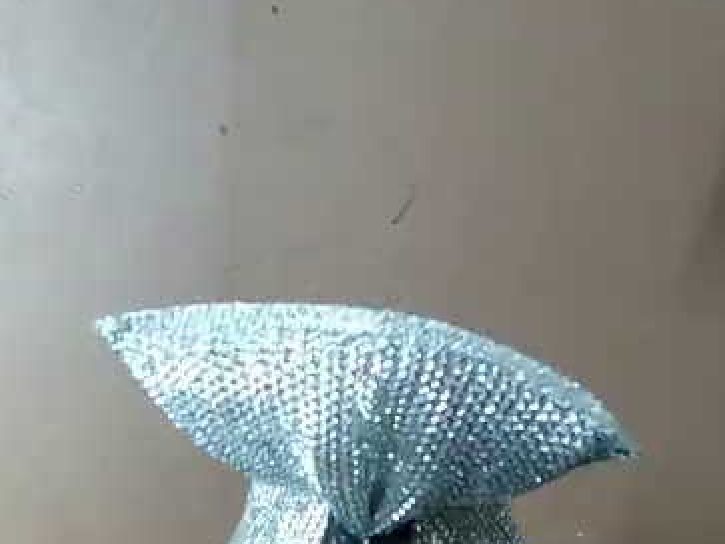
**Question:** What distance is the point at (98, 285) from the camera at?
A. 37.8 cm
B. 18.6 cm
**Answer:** A.

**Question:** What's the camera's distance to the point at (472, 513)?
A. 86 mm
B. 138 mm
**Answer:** B.

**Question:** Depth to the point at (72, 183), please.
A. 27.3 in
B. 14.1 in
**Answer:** B.

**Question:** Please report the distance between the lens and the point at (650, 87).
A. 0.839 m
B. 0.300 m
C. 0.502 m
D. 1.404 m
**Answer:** B.

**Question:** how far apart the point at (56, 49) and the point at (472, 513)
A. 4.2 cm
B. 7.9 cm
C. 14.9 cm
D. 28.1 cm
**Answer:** D.

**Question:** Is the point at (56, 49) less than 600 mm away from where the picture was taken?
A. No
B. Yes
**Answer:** B.

